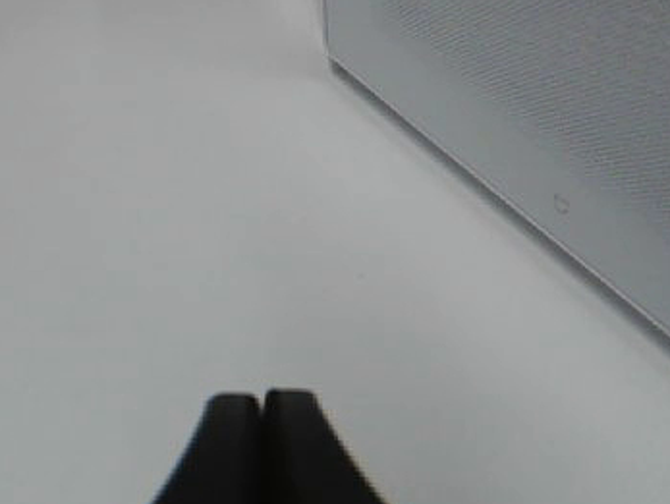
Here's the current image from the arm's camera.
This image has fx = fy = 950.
[request] From the surface at (x=387, y=192), how far is the surface at (x=161, y=439)? In metres, please. Just the number.
[reply] 0.172
[request] The surface at (x=161, y=439) is how far from the camera? In metres, please. Just the number.
[reply] 0.403
[request] The surface at (x=331, y=58) is how far from the camera? In metres, please. Just the number.
[reply] 0.554
[request] Which of the surface at (x=545, y=103) and the surface at (x=387, y=192) is the camera farther from?
[reply] surface at (x=387, y=192)
[request] Distance from the surface at (x=331, y=58) to the surface at (x=545, y=103)? In metres, please. Just the number.
[reply] 0.183
[request] Is the surface at (x=375, y=176) more than 0.25 m from where the picture was taken? (Y/N)
[reply] Y
[request] Find the distance between the surface at (x=375, y=176) and the surface at (x=199, y=107). In metres, please. Just the number.
[reply] 0.114
[request] Depth estimate for the surface at (x=153, y=60), please. In metres, please. Just the number.
[reply] 0.562
